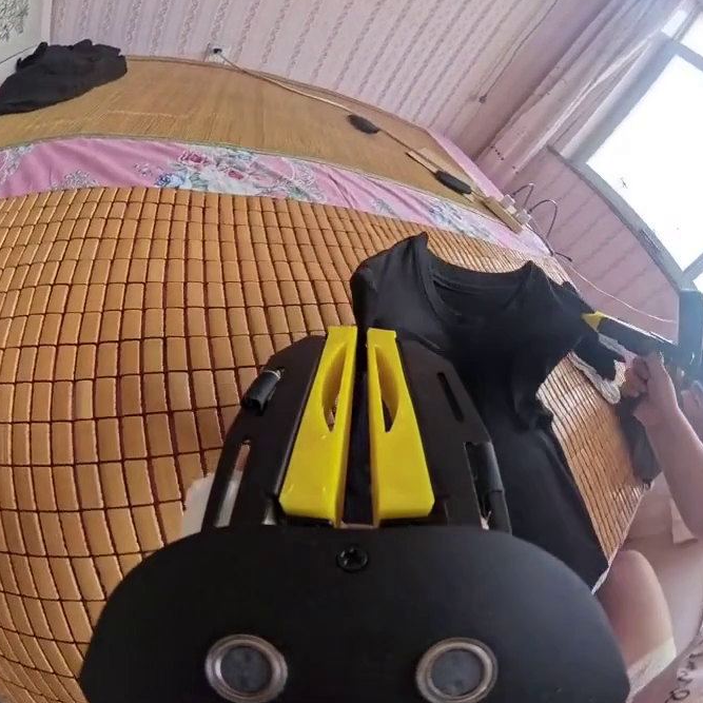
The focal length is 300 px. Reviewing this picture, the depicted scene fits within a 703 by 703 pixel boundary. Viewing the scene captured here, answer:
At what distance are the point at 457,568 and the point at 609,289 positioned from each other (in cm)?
192.4

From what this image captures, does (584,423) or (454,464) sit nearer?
(454,464)

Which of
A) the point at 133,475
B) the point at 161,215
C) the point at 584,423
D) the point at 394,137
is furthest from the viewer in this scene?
the point at 394,137

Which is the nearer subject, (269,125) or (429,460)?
(429,460)

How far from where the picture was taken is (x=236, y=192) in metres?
0.443

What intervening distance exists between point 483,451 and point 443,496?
0.018 metres

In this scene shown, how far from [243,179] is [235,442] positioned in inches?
21.47

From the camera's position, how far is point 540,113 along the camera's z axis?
1.183m

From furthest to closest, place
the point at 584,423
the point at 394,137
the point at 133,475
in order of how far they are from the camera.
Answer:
the point at 394,137 > the point at 584,423 > the point at 133,475

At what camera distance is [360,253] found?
486 millimetres

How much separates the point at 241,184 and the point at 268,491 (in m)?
0.542

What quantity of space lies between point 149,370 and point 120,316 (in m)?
0.075

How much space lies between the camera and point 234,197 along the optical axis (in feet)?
1.422

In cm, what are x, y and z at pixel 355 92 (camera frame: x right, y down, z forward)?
(0.8, -130.8, 114.6)

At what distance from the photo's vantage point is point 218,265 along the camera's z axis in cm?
35.5

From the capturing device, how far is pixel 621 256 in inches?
45.84

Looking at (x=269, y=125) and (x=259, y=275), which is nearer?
(x=259, y=275)

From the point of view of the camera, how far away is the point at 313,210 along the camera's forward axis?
499 millimetres

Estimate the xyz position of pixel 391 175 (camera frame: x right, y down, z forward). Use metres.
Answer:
(0.111, -0.496, 0.742)

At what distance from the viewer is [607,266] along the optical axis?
49.02 inches

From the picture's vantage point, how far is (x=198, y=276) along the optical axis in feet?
1.093

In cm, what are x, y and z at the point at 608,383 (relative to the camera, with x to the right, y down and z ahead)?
(72.6, 10.7, 64.8)

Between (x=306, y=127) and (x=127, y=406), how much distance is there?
0.863 m
